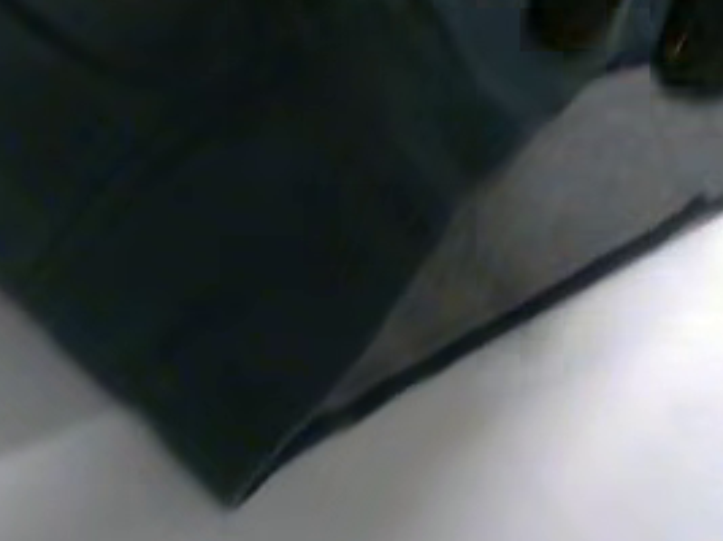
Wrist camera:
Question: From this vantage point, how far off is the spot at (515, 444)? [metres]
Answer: ~0.18 m

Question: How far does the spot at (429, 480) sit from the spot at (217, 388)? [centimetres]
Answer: ~4 cm

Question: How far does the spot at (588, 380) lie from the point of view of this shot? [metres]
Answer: ~0.20 m

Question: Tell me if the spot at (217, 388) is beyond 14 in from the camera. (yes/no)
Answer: no

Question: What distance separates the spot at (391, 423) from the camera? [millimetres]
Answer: ~174 mm

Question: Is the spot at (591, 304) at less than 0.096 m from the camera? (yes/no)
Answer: no

